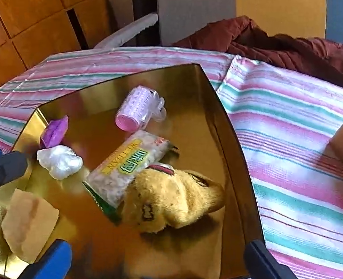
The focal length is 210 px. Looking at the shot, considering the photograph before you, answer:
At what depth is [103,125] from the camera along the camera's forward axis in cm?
31.9

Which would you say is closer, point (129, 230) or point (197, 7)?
point (129, 230)

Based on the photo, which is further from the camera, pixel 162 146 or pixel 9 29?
pixel 9 29

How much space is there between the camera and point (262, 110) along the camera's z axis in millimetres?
291

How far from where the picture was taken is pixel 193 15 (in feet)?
2.875

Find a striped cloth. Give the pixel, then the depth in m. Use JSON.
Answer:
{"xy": [297, 150], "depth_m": 0.235}

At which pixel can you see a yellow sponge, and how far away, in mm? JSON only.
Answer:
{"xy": [29, 223], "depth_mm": 171}

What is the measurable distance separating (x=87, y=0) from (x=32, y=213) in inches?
54.11

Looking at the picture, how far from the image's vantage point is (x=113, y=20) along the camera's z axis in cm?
133.2

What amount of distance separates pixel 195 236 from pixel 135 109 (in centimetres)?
17.5

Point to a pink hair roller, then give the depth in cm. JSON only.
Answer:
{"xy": [135, 109], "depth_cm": 27.9}

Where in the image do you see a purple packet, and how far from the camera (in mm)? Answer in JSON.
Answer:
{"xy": [55, 131], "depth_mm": 278}

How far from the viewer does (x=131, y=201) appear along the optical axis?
15.9 centimetres

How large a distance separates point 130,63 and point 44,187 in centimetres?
33.5

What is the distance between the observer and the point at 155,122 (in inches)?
11.67

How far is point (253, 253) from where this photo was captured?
0.302ft

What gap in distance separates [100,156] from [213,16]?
2.799ft

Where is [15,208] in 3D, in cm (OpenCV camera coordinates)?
(-17.2, 6.9, 18.2)

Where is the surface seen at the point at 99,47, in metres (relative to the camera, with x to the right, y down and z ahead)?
(-0.254, -0.347, 0.708)

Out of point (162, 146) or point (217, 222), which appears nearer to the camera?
point (217, 222)

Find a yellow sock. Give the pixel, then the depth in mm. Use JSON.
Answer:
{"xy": [176, 200], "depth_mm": 148}

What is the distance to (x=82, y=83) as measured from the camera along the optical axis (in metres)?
0.455

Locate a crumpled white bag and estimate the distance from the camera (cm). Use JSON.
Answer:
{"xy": [61, 161], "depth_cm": 23.3}
